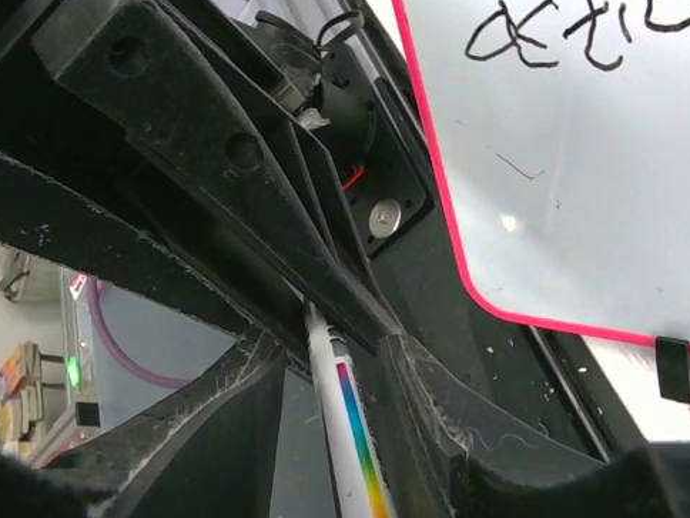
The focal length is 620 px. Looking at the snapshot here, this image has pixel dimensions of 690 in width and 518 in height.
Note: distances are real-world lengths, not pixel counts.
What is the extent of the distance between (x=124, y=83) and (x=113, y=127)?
23mm

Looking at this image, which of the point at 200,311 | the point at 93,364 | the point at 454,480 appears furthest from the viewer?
the point at 93,364

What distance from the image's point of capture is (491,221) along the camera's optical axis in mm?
301

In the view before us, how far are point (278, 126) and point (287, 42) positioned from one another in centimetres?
25.3

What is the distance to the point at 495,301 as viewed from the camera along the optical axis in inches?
12.78

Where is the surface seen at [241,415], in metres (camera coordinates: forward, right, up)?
(0.093, -0.015, -0.024)

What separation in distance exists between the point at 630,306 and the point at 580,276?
0.96 inches

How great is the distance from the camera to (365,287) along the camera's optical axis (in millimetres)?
181

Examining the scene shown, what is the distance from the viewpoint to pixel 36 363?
213.0 centimetres

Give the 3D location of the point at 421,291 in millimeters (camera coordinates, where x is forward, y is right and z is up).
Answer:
(420, 52, -22)

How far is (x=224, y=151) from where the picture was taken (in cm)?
13.7

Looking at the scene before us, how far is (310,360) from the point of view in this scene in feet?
0.51

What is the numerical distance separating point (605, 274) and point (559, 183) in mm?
46

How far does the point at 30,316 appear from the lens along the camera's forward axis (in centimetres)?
247.8

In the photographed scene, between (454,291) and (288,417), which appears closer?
(454,291)

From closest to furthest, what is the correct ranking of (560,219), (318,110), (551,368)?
(560,219) < (551,368) < (318,110)

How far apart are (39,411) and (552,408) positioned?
2048mm

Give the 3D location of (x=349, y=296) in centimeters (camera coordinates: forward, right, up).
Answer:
(16.1, 0.1, -1.0)

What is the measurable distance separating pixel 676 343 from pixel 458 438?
0.22m

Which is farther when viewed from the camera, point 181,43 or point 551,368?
point 551,368

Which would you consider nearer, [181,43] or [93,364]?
[181,43]

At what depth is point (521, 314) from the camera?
317 millimetres

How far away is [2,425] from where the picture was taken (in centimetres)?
213.4
